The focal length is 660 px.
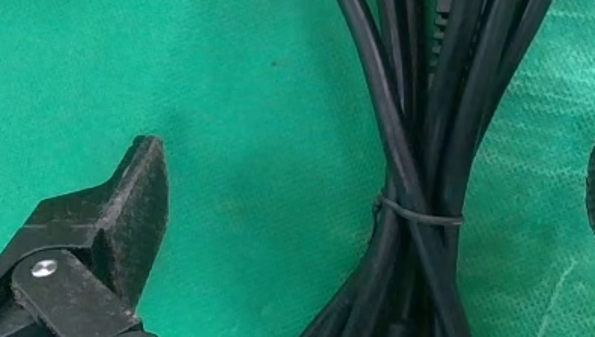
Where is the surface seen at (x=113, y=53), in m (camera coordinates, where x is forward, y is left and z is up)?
(0.183, 0.050, 0.032)

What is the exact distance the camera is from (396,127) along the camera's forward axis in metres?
0.141

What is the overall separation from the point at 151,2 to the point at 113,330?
4.30 inches

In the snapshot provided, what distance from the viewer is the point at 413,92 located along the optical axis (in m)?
0.146

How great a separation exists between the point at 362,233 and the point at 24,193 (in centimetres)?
9.6

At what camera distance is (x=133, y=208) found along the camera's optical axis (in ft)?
0.450

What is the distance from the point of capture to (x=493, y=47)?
13.0 cm

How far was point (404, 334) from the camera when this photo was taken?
0.501 feet

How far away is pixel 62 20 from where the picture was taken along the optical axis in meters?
0.185

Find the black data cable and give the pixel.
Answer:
(443,68)

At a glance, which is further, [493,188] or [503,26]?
[493,188]

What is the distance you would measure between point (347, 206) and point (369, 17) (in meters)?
0.053

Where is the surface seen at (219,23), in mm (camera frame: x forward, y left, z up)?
(176, 21, 39)

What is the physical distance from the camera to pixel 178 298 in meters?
0.183

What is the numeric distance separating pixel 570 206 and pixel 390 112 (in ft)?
0.190

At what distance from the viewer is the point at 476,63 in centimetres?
13.2

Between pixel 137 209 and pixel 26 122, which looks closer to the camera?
pixel 137 209
